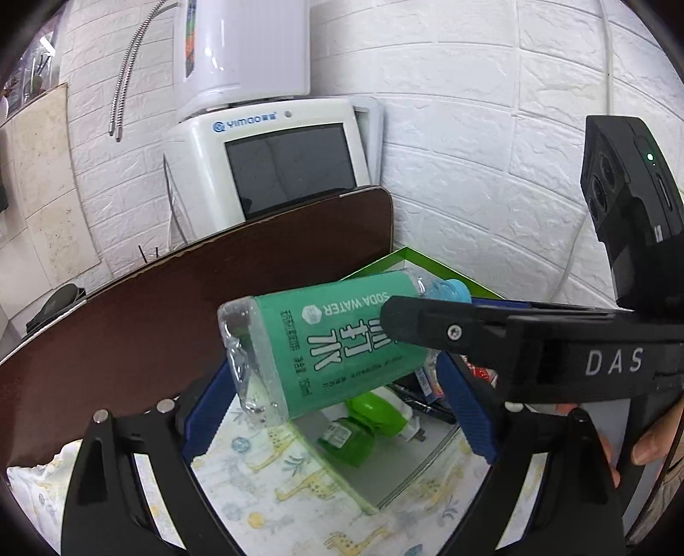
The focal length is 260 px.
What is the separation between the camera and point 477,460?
0.188 metres

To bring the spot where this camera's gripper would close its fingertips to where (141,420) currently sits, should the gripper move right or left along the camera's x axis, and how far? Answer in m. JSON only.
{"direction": "left", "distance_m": 0.065}

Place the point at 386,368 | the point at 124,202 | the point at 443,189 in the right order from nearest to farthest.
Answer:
the point at 386,368
the point at 443,189
the point at 124,202

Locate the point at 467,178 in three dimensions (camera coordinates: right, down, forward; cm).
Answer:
(14.6, -12.0, 26.9)

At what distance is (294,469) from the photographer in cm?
19.4

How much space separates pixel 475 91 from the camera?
0.205 m

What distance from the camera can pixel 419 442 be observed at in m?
0.212

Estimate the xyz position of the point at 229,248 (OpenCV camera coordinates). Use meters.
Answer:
(-0.100, -0.027, 0.215)

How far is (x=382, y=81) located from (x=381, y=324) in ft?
1.124

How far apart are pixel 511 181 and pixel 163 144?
729mm

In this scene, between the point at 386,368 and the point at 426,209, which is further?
the point at 426,209

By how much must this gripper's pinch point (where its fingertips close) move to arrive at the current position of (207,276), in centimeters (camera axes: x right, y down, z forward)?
(-11.9, -3.8, 7.9)

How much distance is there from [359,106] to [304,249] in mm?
216

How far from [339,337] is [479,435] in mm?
61

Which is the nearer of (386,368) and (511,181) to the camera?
(386,368)

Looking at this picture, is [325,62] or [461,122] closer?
[461,122]

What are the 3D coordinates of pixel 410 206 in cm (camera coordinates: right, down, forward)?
(9.4, -10.3, 35.1)

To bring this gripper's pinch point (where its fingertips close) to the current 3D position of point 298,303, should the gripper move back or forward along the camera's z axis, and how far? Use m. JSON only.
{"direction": "back", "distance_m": 0.035}

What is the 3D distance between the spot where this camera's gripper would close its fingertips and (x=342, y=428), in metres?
0.106

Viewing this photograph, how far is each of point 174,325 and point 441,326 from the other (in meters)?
0.226

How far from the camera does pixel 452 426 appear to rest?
0.728 feet

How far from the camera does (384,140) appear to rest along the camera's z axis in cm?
33.0

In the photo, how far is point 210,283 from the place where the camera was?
8.43 inches

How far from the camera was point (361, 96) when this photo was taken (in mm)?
293

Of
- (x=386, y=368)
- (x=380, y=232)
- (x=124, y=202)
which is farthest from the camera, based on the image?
(x=124, y=202)

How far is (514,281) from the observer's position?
0.271 meters

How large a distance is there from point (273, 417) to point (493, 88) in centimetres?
33.2
